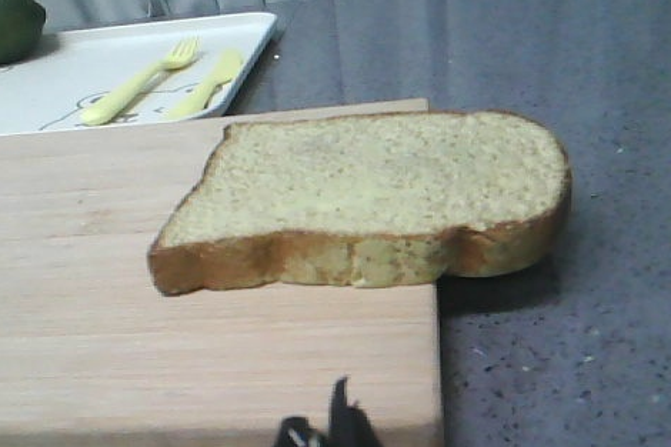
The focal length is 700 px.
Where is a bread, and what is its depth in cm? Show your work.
Position in the image: (374, 197)
Endpoints: (177, 208), (569, 193)
Apparent span = √((569 - 177)² + (208 - 193)²) = 392 px
True span ≈ 14.0 cm
Depth = focal length × true span / apparent span = 700 × 14.0 / 392 = 25.0 cm
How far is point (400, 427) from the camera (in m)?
0.18
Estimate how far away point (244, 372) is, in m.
0.21
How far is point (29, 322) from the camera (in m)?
0.24
